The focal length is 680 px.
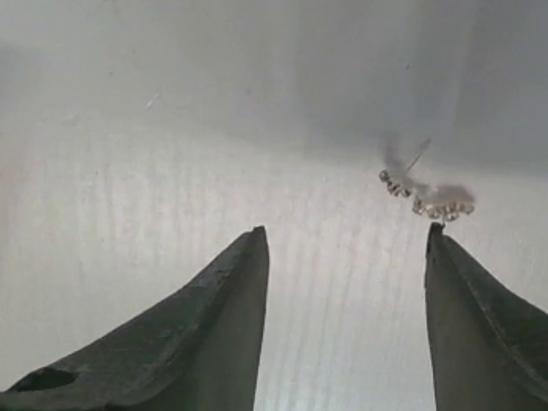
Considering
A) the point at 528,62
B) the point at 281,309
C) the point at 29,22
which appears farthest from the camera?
the point at 281,309

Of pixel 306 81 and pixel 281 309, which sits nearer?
pixel 306 81

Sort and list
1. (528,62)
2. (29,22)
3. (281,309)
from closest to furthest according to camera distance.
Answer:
(528,62) → (29,22) → (281,309)

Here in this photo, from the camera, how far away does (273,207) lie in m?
0.180

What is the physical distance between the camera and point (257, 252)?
132mm

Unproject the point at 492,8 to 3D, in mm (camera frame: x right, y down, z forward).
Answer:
(49, -45, 147)

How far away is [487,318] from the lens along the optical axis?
0.092 meters

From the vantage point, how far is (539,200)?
0.164 meters

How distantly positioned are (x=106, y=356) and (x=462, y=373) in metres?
0.048

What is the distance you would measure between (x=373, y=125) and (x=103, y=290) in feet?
0.305

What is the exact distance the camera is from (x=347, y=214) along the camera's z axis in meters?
0.176

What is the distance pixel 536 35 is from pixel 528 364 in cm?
9.6

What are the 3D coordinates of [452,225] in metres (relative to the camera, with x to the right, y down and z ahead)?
(0.046, 0.005, 0.171)

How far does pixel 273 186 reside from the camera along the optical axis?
177 millimetres

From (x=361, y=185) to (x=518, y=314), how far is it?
8.1cm

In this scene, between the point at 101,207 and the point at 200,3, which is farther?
the point at 101,207

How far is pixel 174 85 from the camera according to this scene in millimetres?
171

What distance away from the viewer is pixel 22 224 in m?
0.198

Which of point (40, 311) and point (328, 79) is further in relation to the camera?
point (40, 311)

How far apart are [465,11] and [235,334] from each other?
3.60 inches

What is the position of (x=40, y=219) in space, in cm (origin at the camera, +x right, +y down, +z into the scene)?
(-6.4, 0.4, 19.6)

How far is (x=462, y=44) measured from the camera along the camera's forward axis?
152 millimetres
